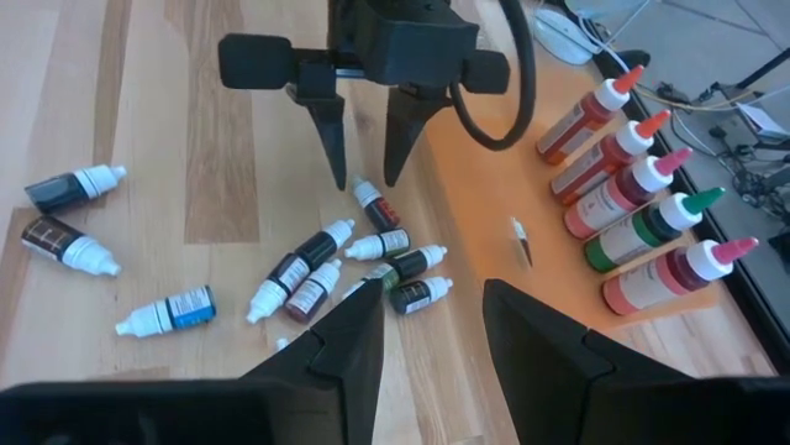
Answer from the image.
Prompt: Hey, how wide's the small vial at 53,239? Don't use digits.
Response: Eighteen millimetres.

